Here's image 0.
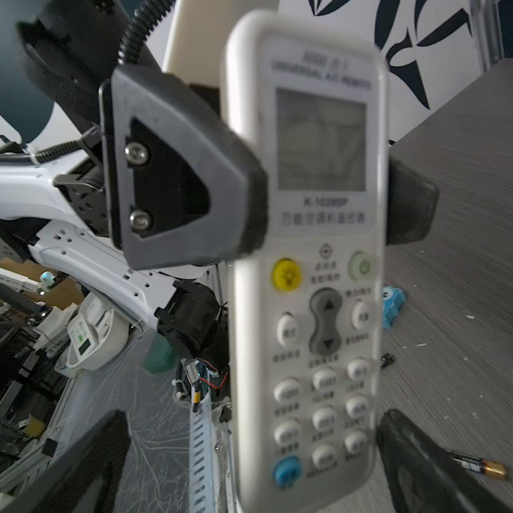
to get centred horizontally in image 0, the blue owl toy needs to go left.
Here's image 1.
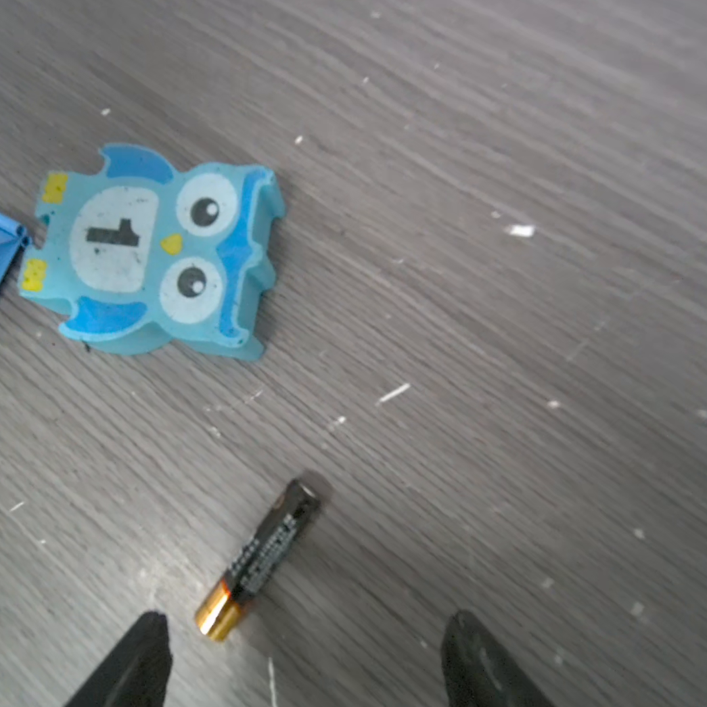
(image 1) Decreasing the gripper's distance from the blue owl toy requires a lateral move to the left.
